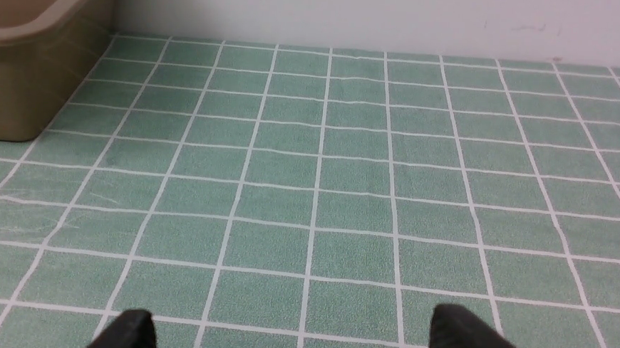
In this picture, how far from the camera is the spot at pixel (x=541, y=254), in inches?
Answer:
15.0 inches
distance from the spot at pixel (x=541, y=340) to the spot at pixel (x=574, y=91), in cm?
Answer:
29.4 centimeters
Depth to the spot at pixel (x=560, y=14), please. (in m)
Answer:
0.575 meters
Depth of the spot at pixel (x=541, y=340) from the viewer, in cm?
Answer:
32.7 centimeters
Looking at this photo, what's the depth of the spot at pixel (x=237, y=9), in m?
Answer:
0.582 meters
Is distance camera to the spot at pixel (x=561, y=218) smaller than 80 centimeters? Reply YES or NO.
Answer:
YES
